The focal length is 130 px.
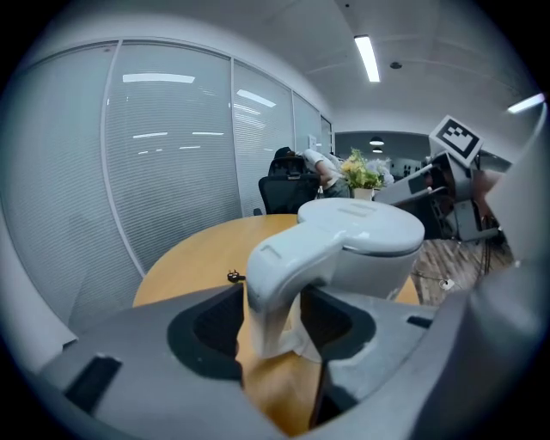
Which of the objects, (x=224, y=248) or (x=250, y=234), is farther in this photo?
(x=250, y=234)

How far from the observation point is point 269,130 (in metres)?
1.417

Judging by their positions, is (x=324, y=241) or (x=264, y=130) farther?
(x=264, y=130)

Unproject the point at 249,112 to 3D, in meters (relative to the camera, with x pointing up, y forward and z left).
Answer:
(1.169, 1.152, 0.271)

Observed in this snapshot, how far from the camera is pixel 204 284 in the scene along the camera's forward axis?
338 mm

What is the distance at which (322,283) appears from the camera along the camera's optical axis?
91 mm

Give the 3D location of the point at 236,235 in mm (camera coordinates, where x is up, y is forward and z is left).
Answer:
(-82, 642, 193)

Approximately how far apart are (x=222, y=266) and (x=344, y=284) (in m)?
0.419

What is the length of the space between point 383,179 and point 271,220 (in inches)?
24.55

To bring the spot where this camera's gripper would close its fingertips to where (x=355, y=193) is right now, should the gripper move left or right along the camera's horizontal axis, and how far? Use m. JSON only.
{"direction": "right", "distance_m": 0.320}

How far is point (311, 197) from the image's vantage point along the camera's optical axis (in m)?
1.047

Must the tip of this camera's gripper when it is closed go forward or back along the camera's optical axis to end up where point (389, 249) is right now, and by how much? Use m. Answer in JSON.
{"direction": "back", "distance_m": 0.037}

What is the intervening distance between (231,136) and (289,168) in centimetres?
66.0

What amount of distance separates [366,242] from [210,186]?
3.960 feet

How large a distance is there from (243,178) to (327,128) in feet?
9.699

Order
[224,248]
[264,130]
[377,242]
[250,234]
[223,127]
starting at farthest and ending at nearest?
[264,130] → [223,127] → [250,234] → [224,248] → [377,242]

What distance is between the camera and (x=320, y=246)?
0.276 feet

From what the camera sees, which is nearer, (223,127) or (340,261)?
(340,261)

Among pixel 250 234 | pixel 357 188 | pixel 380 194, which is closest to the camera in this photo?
pixel 380 194

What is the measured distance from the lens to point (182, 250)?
1.683 feet

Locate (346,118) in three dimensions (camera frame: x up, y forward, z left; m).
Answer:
(2.739, 2.682, -1.935)

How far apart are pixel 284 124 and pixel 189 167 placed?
1.442m

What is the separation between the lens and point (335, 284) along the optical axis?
0.094 metres

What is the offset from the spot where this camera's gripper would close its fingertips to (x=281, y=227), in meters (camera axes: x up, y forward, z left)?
(0.012, 0.599, -0.029)

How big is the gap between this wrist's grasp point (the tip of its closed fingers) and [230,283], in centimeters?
31.0

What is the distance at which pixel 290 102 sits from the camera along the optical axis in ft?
5.196

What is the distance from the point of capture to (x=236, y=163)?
47.35 inches
